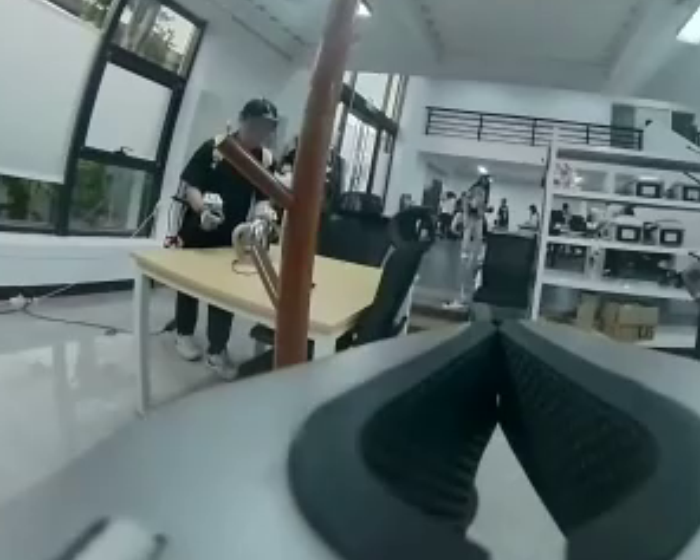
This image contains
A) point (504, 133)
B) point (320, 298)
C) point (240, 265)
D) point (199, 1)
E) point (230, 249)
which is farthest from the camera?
point (504, 133)

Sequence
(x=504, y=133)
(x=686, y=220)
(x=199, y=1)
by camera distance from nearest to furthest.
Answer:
(x=686, y=220) → (x=199, y=1) → (x=504, y=133)

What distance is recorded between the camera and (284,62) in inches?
157.48

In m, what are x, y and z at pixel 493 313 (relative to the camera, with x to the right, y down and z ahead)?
(1.366, 0.383, 3.468)

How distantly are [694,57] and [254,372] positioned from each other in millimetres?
3981

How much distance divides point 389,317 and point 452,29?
2853mm

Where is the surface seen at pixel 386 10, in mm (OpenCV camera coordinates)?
(160, -2326, 2604)

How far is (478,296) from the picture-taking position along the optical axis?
308.3cm

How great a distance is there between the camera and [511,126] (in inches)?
176.49

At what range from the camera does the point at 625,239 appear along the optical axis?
247.5 centimetres

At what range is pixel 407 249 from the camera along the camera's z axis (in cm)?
128.8

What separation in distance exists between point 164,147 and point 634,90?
4.784 m

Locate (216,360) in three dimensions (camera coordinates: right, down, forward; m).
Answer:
(-0.788, 0.487, 2.312)

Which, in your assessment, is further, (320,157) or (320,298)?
(320,298)

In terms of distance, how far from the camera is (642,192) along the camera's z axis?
234.6 cm

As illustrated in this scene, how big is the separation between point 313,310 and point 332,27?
1054mm

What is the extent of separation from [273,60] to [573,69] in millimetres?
3470

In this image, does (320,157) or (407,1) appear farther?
(407,1)

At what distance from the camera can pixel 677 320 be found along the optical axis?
8.801 ft

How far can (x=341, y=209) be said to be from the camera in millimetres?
2335

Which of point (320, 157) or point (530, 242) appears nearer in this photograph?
point (320, 157)

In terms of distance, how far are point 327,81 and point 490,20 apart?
118.94 inches

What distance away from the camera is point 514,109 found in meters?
4.425
